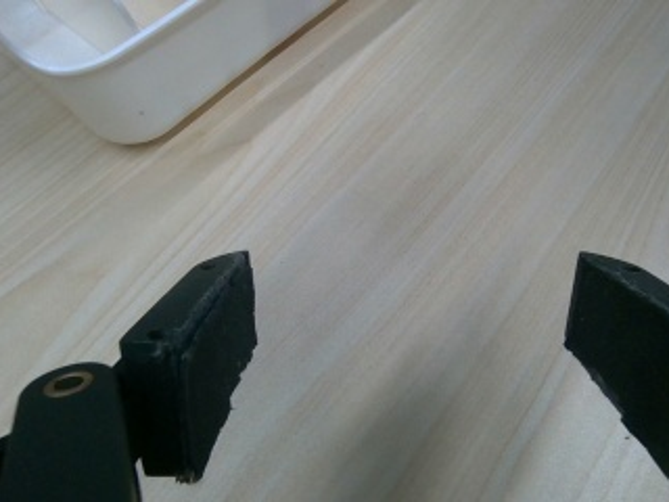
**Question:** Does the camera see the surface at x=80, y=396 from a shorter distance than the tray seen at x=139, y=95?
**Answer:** Yes

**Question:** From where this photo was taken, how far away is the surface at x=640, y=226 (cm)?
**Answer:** Approx. 16.3 centimetres

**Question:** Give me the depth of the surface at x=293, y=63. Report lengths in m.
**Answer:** Approx. 0.222 metres

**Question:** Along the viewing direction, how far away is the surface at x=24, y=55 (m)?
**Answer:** Approx. 0.160 metres

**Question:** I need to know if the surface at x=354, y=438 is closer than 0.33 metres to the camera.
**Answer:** Yes

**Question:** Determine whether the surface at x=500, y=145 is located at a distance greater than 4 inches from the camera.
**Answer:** Yes

